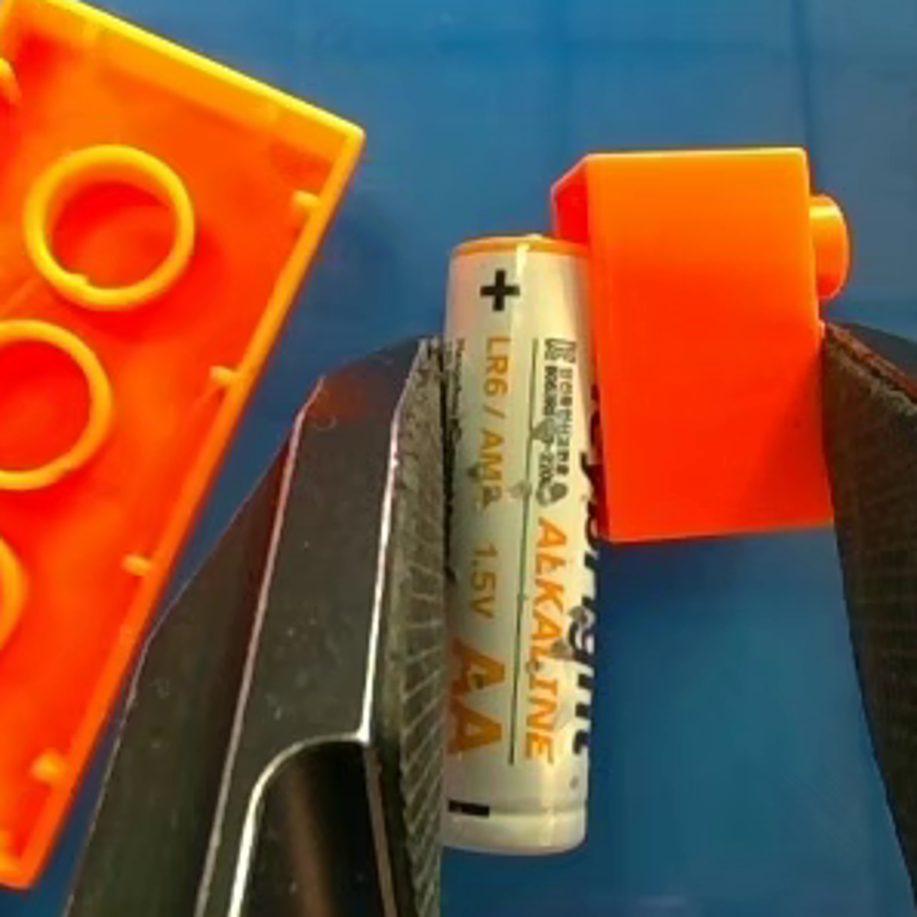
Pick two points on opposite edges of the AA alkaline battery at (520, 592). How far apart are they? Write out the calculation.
True size ≈ 4.7 cm
Opposite edges: (520, 238), (520, 853)
Size in the image = 853 − 238 = 615 px
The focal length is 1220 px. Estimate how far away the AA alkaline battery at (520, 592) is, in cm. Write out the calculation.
Distance from the camera = focal length × true size / size in the image = 1220 × 4.7 / 615 = 9.3 cm
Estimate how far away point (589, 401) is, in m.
0.097
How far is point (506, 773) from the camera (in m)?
0.091
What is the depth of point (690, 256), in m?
0.098
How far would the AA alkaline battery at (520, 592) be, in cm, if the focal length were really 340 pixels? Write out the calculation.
Distance from the camera = focal length × true size / size in the image = 340 × 4.7 / 615 = 2.6 cm
